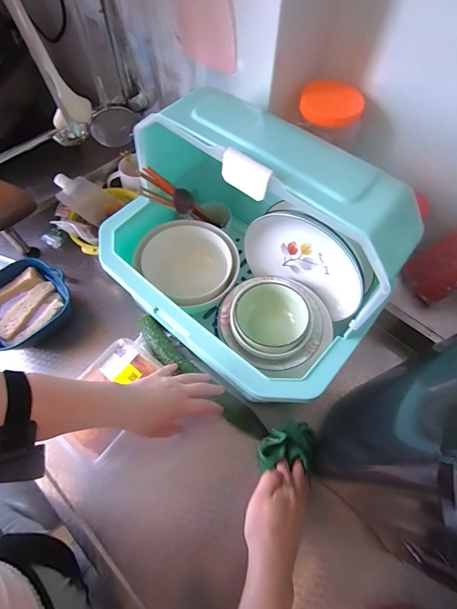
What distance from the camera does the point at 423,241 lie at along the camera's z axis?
552 millimetres

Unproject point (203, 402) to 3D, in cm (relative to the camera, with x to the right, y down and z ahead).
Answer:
(-3.6, 14.2, 45.4)

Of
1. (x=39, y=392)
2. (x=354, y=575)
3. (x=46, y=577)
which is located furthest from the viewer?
(x=354, y=575)

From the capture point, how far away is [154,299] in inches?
17.15

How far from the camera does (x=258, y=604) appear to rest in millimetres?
304

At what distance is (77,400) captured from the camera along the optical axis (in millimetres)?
348

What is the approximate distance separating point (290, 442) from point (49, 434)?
0.32m

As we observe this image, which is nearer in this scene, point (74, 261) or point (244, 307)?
point (244, 307)

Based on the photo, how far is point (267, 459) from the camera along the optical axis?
44.4 cm

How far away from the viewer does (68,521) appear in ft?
1.49

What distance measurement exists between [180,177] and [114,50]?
0.793 feet

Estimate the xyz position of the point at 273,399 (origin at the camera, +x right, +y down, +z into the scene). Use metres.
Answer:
(0.055, 0.116, 0.381)

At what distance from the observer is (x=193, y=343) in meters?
0.41

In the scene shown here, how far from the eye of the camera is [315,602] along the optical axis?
0.48 metres

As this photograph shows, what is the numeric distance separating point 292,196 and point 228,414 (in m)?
0.34

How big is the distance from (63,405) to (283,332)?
320 mm

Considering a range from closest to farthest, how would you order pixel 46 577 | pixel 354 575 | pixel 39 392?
pixel 39 392
pixel 46 577
pixel 354 575

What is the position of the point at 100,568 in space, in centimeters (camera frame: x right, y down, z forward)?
(-17.4, 35.8, 42.5)

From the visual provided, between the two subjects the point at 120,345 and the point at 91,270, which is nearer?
the point at 120,345

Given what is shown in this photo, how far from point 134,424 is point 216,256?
1.076 ft

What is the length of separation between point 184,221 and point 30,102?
483mm

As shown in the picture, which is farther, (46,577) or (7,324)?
(7,324)

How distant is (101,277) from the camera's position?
0.64m
